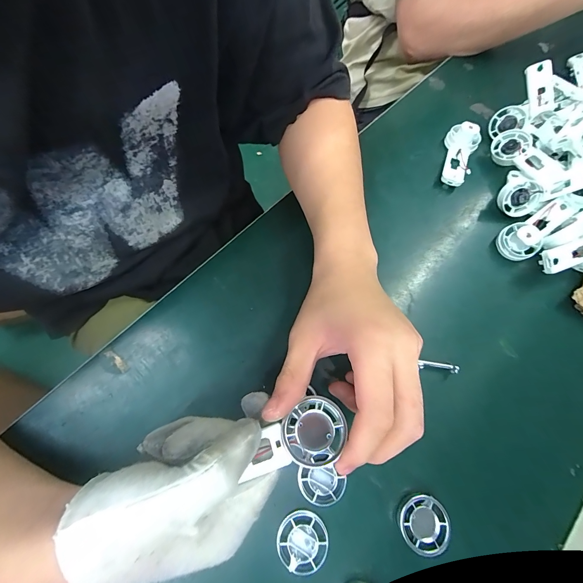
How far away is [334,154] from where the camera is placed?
0.285m

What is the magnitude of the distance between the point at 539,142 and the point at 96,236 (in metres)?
0.529

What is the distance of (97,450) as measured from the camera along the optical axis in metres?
0.252

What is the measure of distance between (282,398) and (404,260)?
0.238m

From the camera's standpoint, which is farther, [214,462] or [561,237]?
[561,237]

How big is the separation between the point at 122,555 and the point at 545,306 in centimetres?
41.1

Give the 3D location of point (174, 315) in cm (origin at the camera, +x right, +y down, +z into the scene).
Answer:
(-11.8, 2.4, 30.1)

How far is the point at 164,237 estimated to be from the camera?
369 mm

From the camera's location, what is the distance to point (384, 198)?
0.356 m

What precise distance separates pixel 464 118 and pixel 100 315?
1.892ft

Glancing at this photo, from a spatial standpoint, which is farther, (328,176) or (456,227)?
(456,227)

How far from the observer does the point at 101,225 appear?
31.8cm

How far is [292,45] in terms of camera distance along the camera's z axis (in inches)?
10.24

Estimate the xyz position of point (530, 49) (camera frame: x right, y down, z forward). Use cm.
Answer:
(38.4, -38.9, 48.2)

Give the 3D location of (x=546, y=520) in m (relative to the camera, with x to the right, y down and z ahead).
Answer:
(0.214, 0.193, 0.252)

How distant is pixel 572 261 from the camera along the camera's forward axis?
312 mm

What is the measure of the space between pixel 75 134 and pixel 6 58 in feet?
0.212

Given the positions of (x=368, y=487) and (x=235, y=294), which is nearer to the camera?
(x=368, y=487)

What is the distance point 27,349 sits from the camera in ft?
3.686

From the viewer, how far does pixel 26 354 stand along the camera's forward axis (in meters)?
1.107

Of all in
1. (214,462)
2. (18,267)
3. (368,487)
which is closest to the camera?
(214,462)

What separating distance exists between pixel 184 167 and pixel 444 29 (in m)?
0.454

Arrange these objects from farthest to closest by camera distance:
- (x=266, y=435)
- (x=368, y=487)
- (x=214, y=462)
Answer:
(x=368, y=487)
(x=266, y=435)
(x=214, y=462)
